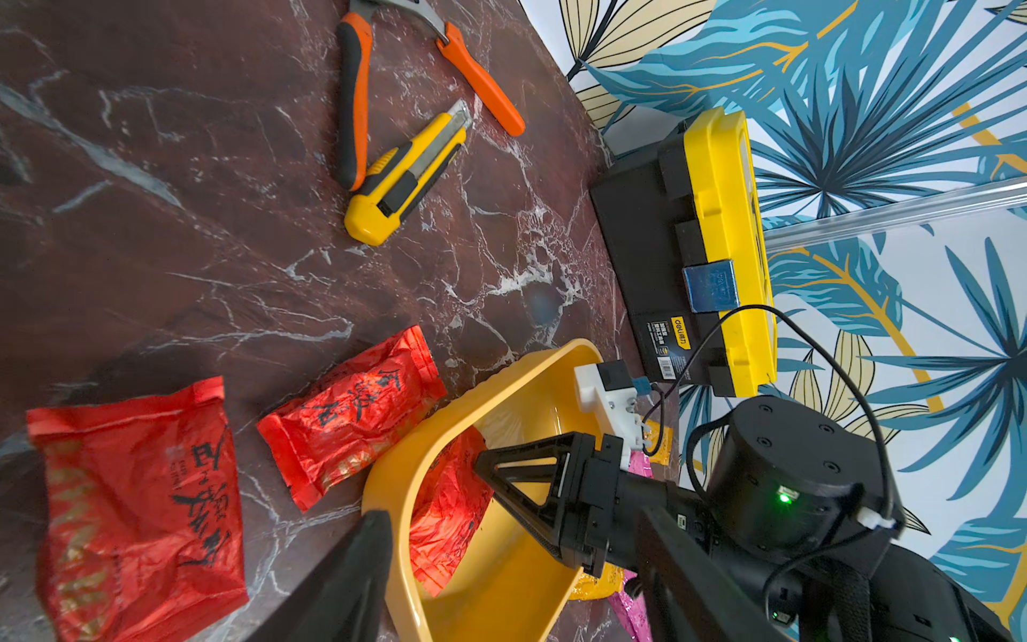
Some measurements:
The red tea bag at pixel (x=329, y=431): how wide? Give it in inches. No need to be exact. Leave out the unit.
2
